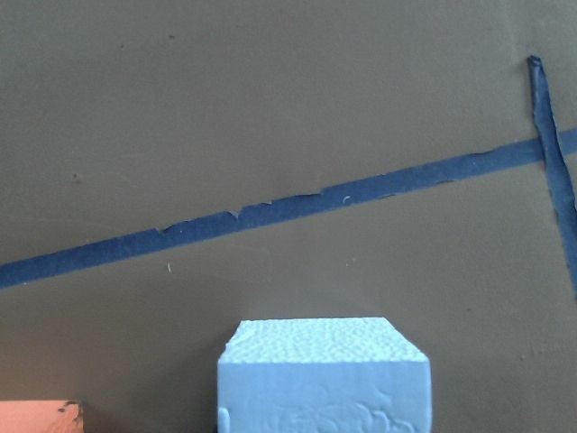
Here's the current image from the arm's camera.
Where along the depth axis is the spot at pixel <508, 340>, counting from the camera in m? 0.174
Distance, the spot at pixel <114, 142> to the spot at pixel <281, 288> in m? 0.093
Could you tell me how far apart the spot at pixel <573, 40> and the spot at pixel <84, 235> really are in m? 0.221
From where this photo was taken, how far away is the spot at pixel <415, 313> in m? 0.174
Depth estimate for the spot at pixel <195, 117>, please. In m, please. 0.176
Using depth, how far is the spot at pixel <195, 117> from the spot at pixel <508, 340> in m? 0.160
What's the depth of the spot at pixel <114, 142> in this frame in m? 0.176
